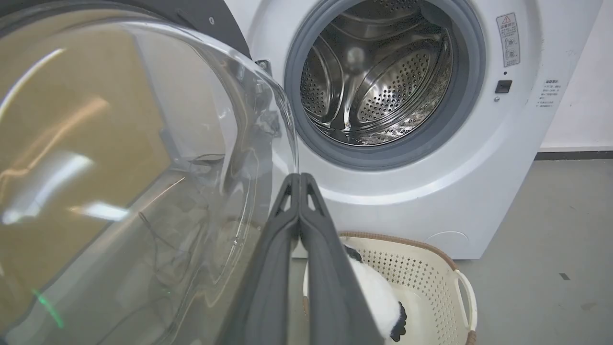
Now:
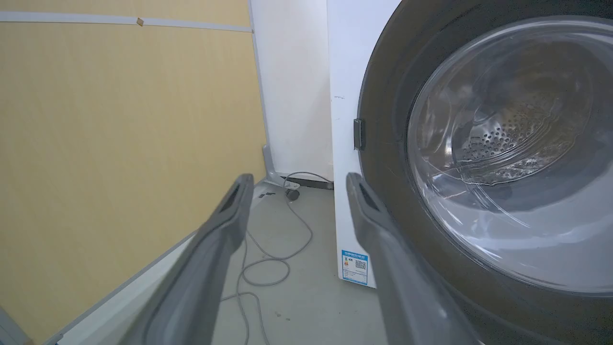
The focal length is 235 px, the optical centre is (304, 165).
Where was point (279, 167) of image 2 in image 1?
[184, 151]
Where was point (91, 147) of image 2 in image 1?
out of view
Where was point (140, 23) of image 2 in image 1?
out of view
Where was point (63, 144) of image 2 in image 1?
out of view
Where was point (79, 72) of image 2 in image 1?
out of view
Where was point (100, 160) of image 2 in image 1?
out of view
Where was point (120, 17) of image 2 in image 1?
out of view
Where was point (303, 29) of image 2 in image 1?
out of view
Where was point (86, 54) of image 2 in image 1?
out of view
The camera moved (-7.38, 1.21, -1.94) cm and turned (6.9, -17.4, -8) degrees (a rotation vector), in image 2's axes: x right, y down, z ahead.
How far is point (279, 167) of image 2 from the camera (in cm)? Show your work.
Match in image 1: (184, 151)
Lens distortion: small
Corrected for the turn = (184, 151) rotated by (-6.9, 17.4, 8) degrees = (265, 169)
Disparity in x = 265 − 279 = -14 px
Pixels from centre = 265 − 304 = -39 px
Depth = (focal length × move right − pixels from centre × move ahead) ÷ disparity = (235 × (-7.38) − (-39) × (-1.94)) ÷ (-14) = (-1734.3 − 75.66) ÷ (-14) = -1809.96 ÷ (-14) = 129.3 cm
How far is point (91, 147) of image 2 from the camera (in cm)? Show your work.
Match in image 1: out of view, so can't triangulate
Depth ≈ 55.7 cm
